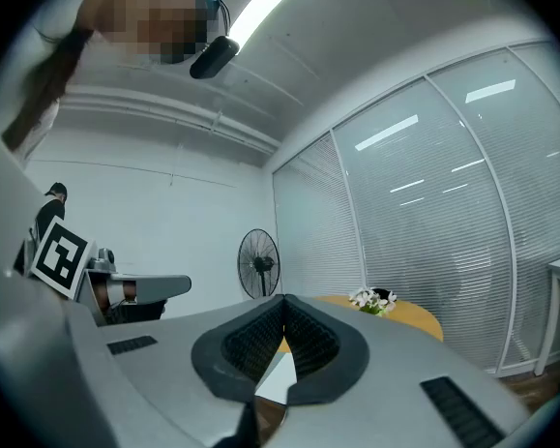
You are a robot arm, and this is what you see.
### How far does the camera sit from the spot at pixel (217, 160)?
2.00 m

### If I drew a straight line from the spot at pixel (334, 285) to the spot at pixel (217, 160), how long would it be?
2.25 m

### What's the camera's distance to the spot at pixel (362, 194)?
1.14 m

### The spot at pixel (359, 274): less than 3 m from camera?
yes

